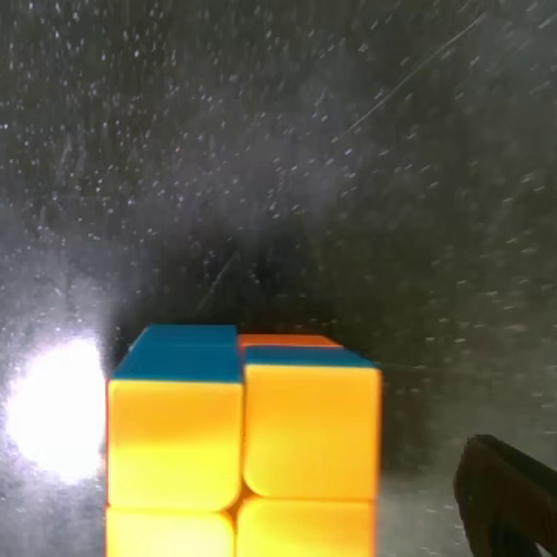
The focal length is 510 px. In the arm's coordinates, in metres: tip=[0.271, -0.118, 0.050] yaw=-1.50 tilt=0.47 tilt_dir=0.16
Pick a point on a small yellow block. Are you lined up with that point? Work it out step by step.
Small yellow block: at (146, 533)
Where the gripper would land: (218, 438)
Error right in the image ≈ -0.013 m
Error up in the image ≈ -0.015 m
Image right, in the arm's axes = (cos(yaw), sin(yaw)) = (cos(-1.50), sin(-1.50)) = (0.071, -0.997)
Image up, in the arm's axes = (-sin(yaw), cos(yaw)) = (0.997, 0.071)
Move = error right · image right + error up · image up = -0.013 · (0.071, -0.997) + (-0.015) · (0.997, 0.071) = (-0.016, 0.012) m
Target = tip + move = (0.271, -0.118) + (-0.016, 0.012) = (0.255, -0.106) m
Distance to move = √((-0.016)² + 0.012²) = 0.02000 m
Lined up (within 0.02 m)? 0.02000 ≥ 0.02, so no
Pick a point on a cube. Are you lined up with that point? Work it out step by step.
Cube: at (314, 386)
Where the gripper would land: (218, 438)
Error right in the image ≈ 0.017 m
Error up in the image ≈ 0.013 m
Image right, in the arm's axes = (cos(yaw), sin(yaw)) = (cos(-1.50), sin(-1.50)) = (0.071, -0.997)
Image up, in the arm's axes = (-sin(yaw), cos(yaw)) = (0.997, 0.071)
Move = error right · image right + error up · image up = 0.017 · (0.071, -0.997) + 0.013 · (0.997, 0.071) = (0.014, -0.016) m
Target = tip + move = (0.271, -0.118) + (0.014, -0.016) = (0.285, -0.134) m
Distance to move = √(0.014² + (-0.016)²) = 0.021 m
Lined up (within 0.02 m)? 0.021 ≥ 0.02, so no
